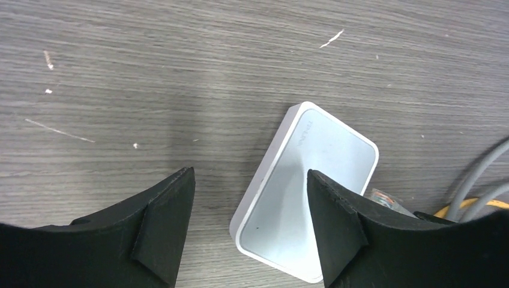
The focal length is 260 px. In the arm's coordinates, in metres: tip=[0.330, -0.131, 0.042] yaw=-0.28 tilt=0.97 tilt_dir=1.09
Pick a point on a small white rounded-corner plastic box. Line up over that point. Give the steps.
Small white rounded-corner plastic box: at (317, 144)
Going straight down, the gripper lands at: (238, 174)
Gap right in the image ≈ 0.046 m
Gap up in the image ≈ 0.020 m
Image right, in the arm's axes = (cos(yaw), sin(yaw)) = (cos(-0.28), sin(-0.28)) = (0.961, -0.276)
Image up, in the arm's axes = (-sin(yaw), cos(yaw)) = (0.276, 0.961)
Move = gap right × image right + gap up × image up = 0.046 × (0.961, -0.276) + 0.020 × (0.276, 0.961) = (0.050, 0.007) m
Goal = tip + move = (0.330, -0.131) + (0.050, 0.007) = (0.380, -0.124) m
Distance to move = √(0.050² + 0.007²) = 0.050 m
Lined up to begin with (within 0.02 m)? 0.050 ≥ 0.02, so no
